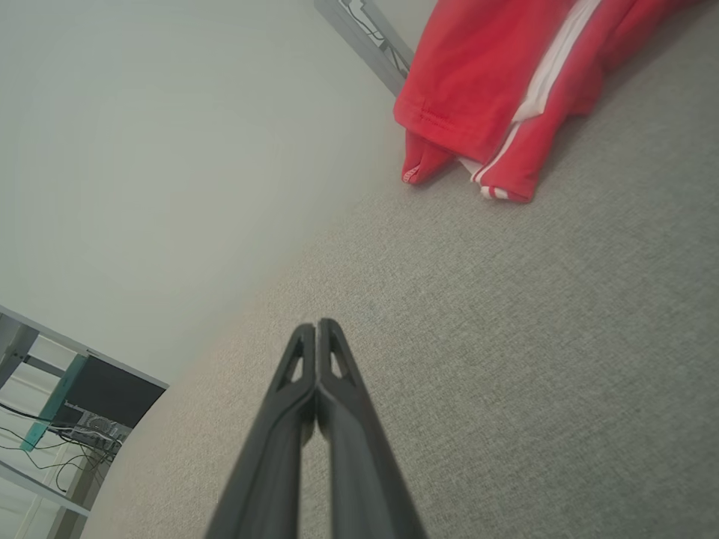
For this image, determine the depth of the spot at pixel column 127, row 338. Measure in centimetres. Around 88.9 centimetres.
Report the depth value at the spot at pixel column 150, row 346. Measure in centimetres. Around 91.2 centimetres.
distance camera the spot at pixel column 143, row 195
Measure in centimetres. Around 73.4 centimetres.
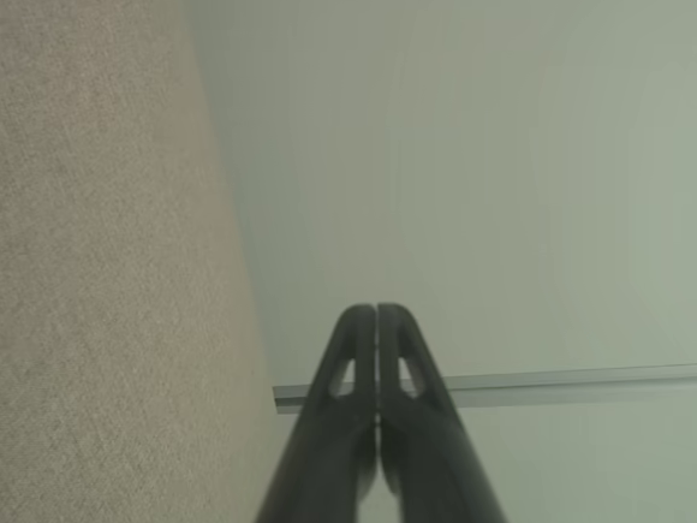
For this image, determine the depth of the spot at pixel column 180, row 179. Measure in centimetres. Around 37.3 centimetres.
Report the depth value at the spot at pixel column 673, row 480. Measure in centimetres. Around 99.4 centimetres.
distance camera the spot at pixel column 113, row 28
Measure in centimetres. Around 30.1 centimetres.
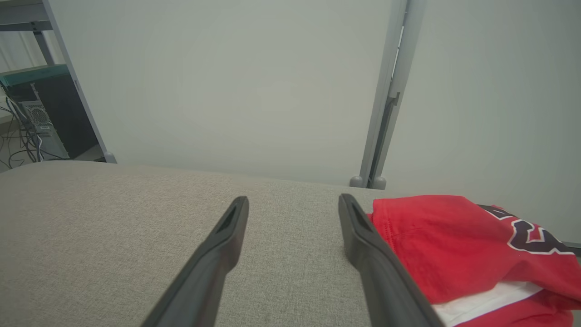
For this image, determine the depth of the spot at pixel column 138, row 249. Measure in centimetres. Around 30.0 centimetres.
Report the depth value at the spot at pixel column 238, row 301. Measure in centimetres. Around 23.7 centimetres.
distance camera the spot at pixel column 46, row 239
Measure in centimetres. Around 31.7 centimetres.
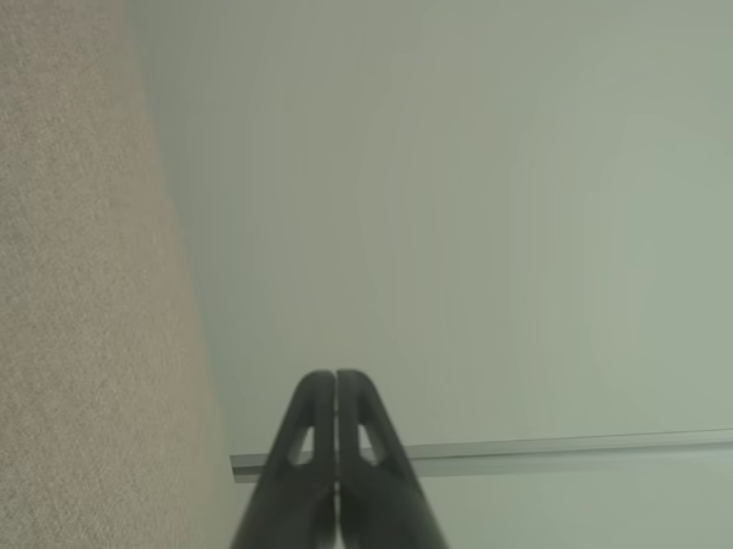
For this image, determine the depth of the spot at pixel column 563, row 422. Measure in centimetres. Around 91.7 centimetres.
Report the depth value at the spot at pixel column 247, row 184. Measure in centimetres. Around 75.9 centimetres.
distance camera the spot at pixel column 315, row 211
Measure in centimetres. Around 77.9 centimetres.
